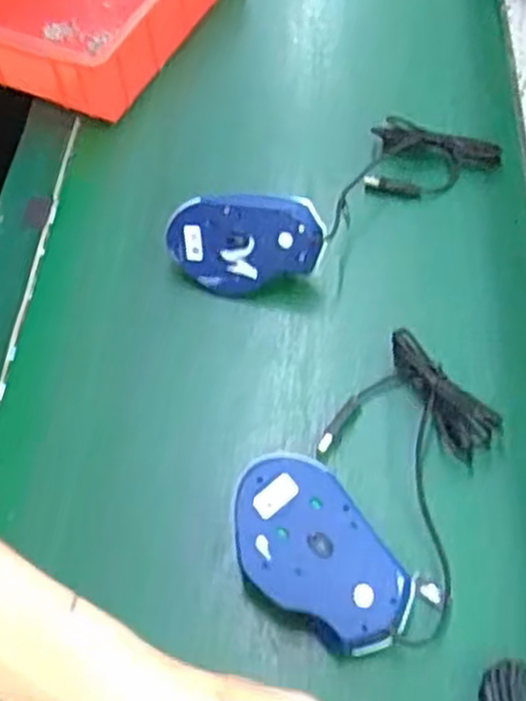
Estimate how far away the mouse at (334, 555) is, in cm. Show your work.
Opposite edges: (249, 465), (385, 648)
True span ~ 13.8 cm
Span in the image = sqrt((385 - 249)**2 + (648 - 465)**2) = 228 px
Focal length ~ 800 px
Distance = focal length * true span / span in the image = 800 * 13.8 / 228 = 48.4 cm
